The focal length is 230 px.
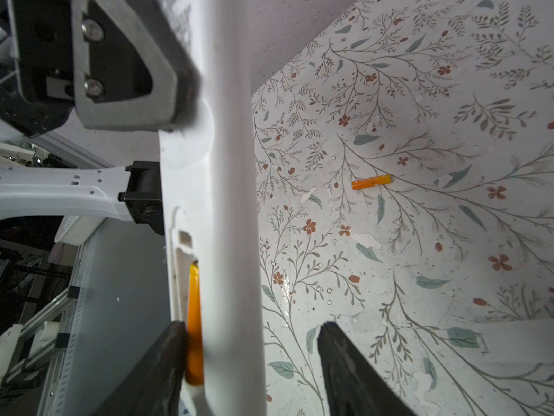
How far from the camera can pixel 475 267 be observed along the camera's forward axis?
0.744 ft

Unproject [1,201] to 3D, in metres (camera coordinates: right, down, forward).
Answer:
(-0.341, -0.008, 0.253)

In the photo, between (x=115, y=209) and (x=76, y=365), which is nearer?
(x=115, y=209)

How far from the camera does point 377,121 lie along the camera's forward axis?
1.092ft

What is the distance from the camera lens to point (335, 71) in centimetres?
41.5

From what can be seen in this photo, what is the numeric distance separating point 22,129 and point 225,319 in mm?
277

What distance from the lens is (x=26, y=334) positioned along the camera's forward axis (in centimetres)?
60.8

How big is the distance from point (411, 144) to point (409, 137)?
0.034 ft

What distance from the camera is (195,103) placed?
0.071 metres

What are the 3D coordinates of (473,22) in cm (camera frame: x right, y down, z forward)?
(25.0, -22.4, 32.1)

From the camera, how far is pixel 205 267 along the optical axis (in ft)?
0.256

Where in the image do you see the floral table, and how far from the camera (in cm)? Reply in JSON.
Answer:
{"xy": [428, 252], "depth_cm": 24.8}

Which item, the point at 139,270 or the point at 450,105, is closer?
the point at 450,105

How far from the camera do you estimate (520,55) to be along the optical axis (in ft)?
0.911

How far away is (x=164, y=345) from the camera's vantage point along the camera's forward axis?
7.5 centimetres

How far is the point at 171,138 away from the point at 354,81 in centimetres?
37.6

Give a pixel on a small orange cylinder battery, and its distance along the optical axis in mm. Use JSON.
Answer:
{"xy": [193, 306], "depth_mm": 86}

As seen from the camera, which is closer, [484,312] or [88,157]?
[484,312]

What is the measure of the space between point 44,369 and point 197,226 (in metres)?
0.815
